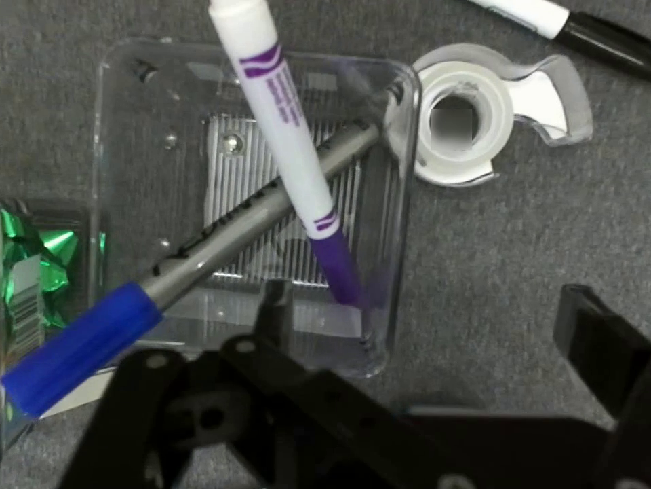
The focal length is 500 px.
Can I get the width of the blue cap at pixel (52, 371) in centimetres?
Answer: 1.6 centimetres
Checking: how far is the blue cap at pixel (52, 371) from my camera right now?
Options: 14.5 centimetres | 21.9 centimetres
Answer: 14.5 centimetres
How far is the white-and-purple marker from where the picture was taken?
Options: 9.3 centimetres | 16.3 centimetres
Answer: 16.3 centimetres
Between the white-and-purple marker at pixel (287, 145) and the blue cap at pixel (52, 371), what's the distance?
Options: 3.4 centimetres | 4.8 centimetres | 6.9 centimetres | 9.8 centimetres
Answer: 9.8 centimetres
